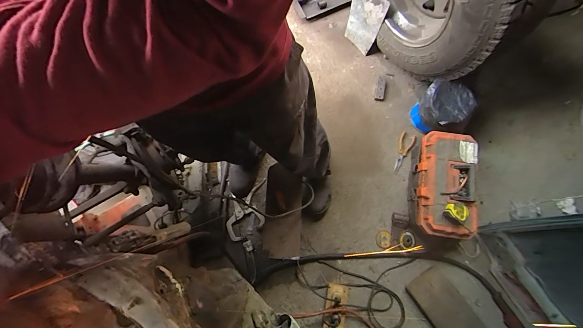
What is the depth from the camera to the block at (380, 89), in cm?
127.9
